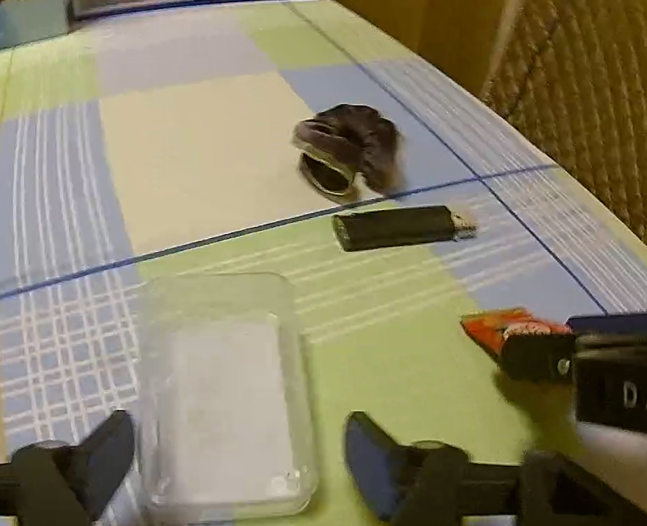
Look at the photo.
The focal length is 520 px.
From the camera's point of view, which is nearer: the spot at (468, 142) or the spot at (312, 351)?
spot at (312, 351)

hey which is further back, the spot at (416, 22) or the spot at (426, 205)
spot at (416, 22)

Verify: the spot at (613, 191) has smaller depth from the camera than the spot at (132, 63). (Y/N)
N

Does the spot at (410, 311) sit beyond the 20 cm mark from the camera? (Y/N)
Y

